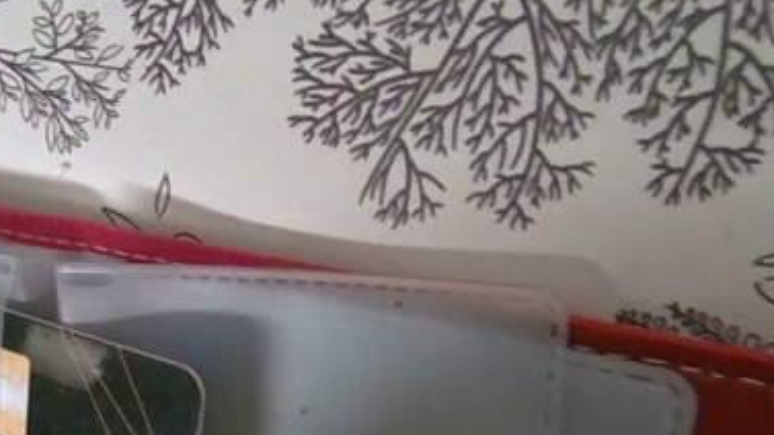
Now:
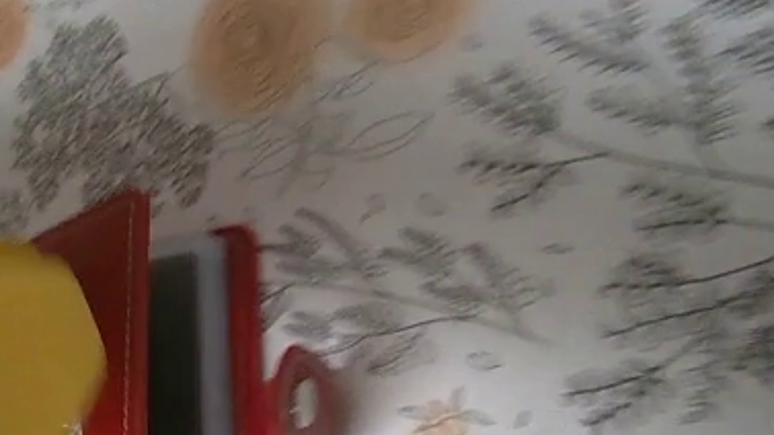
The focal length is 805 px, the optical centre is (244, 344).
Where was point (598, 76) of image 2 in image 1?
out of view
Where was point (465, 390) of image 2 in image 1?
out of view
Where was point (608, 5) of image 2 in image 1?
out of view
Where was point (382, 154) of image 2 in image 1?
out of view
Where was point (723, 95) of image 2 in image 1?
out of view
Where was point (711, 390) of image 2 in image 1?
out of view
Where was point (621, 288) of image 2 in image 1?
out of view
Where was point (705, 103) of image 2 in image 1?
out of view
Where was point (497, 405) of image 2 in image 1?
out of view
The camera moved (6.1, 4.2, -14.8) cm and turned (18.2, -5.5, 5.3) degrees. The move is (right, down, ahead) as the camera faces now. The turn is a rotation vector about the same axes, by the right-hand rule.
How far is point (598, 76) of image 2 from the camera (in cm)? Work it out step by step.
Same point in image 1: out of view, so can't triangulate
Estimated depth ≈ 16.2 cm
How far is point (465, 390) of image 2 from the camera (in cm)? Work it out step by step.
Same point in image 1: out of view, so can't triangulate
Estimated depth ≈ 17.2 cm
